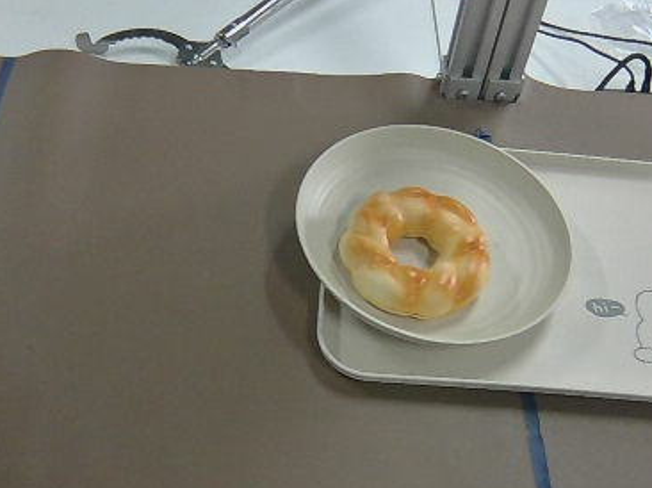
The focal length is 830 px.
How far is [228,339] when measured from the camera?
54.4cm

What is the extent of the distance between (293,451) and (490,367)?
14.4 centimetres

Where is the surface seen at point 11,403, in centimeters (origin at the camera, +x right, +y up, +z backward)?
(-19.2, -9.7, -50.2)

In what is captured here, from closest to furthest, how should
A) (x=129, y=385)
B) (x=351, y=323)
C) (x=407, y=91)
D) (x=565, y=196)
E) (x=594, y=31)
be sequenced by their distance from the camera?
(x=129, y=385), (x=351, y=323), (x=565, y=196), (x=407, y=91), (x=594, y=31)

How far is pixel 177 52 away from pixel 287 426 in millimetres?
514

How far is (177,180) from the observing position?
632 mm

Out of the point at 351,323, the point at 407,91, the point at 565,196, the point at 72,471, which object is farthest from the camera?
the point at 407,91

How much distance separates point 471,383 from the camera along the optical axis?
0.522 m

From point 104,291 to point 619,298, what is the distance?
0.361 metres

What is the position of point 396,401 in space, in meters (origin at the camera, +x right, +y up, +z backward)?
(0.045, -0.101, -0.523)

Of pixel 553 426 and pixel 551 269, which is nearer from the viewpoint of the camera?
pixel 553 426

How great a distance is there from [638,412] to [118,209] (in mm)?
388

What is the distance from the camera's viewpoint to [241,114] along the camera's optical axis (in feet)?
2.248

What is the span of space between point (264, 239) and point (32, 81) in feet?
0.827

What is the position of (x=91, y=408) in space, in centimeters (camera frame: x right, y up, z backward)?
(-14.4, -10.1, -50.4)

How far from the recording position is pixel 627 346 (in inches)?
22.18

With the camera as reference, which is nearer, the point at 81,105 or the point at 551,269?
the point at 551,269

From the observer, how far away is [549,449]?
0.510 meters

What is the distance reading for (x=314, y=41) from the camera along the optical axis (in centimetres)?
93.0

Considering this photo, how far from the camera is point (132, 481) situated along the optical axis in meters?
0.475

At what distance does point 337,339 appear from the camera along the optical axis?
1.792 ft

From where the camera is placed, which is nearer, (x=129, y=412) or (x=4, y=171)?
(x=129, y=412)

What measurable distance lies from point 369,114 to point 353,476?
1.061 feet
